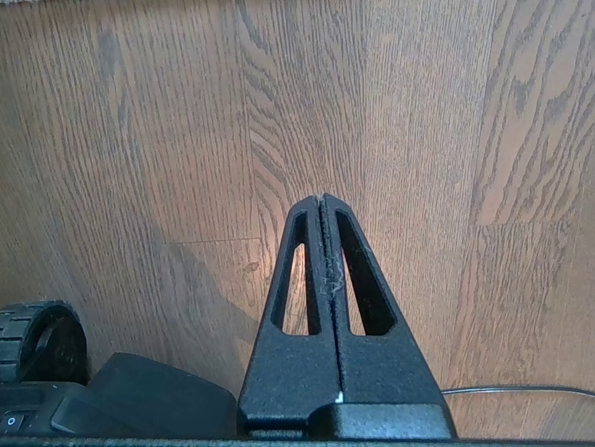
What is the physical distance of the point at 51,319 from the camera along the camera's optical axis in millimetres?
469

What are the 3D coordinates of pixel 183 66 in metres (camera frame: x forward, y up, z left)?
(0.408, 0.162, 0.118)

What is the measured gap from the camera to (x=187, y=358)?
1.828ft

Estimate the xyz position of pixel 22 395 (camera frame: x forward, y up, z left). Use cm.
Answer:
(34.6, -15.4, 24.7)

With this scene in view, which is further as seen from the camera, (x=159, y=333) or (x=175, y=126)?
(x=159, y=333)

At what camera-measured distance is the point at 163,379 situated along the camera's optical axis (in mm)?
499

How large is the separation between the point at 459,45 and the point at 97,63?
0.369 metres

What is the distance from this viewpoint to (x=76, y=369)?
51.0 cm

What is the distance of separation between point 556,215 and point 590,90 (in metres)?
0.139

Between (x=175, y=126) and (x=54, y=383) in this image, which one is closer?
(x=54, y=383)

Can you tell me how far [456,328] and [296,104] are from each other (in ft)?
1.170

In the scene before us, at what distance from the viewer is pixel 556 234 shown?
48.5cm

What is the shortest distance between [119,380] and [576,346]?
601mm

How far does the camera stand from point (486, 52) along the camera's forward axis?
0.404 m

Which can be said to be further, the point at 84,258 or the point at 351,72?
the point at 84,258

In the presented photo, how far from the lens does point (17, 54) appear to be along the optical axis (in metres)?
0.400

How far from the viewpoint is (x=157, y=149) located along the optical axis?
442mm
